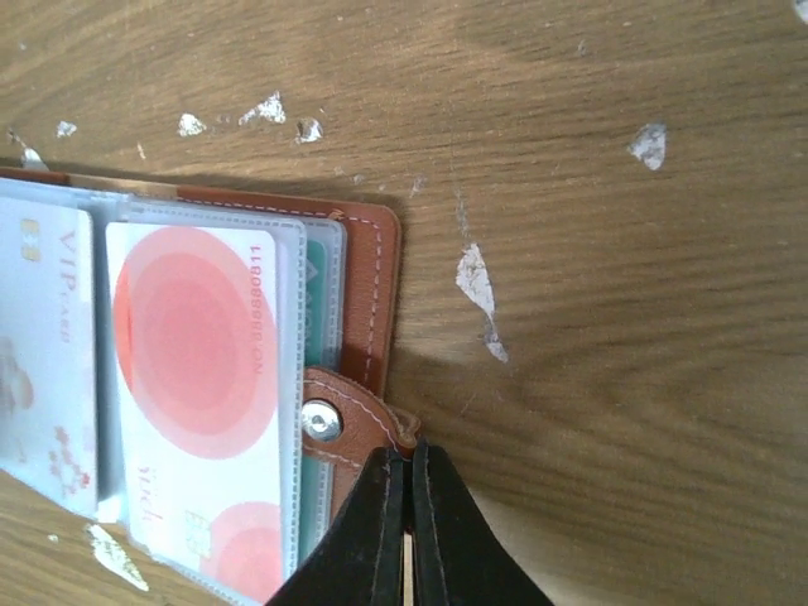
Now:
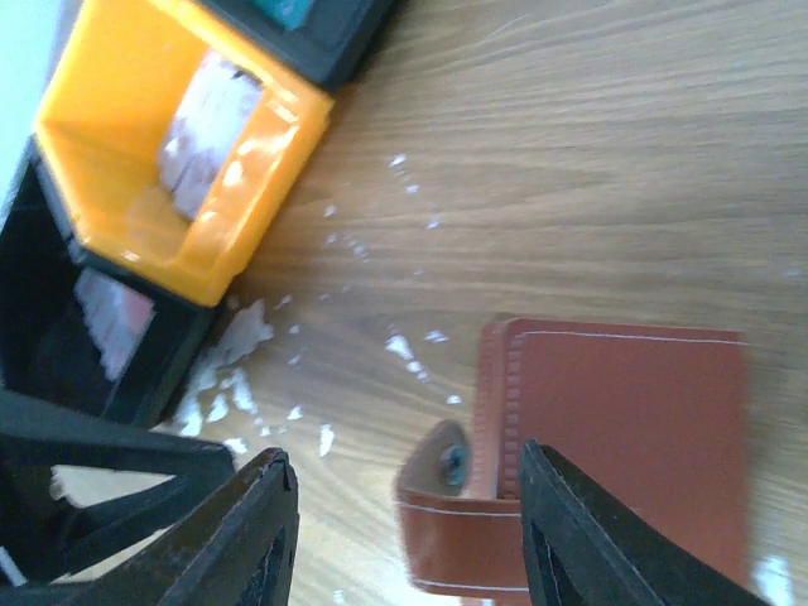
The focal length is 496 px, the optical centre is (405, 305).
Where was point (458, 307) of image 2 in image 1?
[76, 74]
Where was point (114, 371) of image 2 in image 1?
out of view
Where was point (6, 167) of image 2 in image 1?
out of view
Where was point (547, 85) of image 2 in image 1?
out of view
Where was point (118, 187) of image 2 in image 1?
out of view
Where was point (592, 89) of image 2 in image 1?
out of view
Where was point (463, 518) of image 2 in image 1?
moved
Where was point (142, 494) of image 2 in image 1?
out of view
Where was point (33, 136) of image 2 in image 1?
out of view
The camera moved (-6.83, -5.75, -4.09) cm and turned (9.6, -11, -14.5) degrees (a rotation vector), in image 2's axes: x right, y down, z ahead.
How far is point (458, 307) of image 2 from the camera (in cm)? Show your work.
Same point in image 1: (76, 74)
Lens distortion: small
With the camera's turn undone = (76, 74) rotated by (-9.6, 11, 14.5) degrees = (261, 131)
Shift in x = 261 - 458 = -197 px
Pixels from centre = 261 - 405 = -144 px
Depth = (focal length * move right - pixels from centre * move ahead) / shift = (496 * (-6.83) - (-144) * (-4.09)) / (-197) = (-3387.68 - 588.96) / (-197) = -3976.64 / (-197) = 20.2 cm
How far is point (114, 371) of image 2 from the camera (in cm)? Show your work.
Same point in image 1: out of view, so can't triangulate
Depth by eye: about 32.4 cm
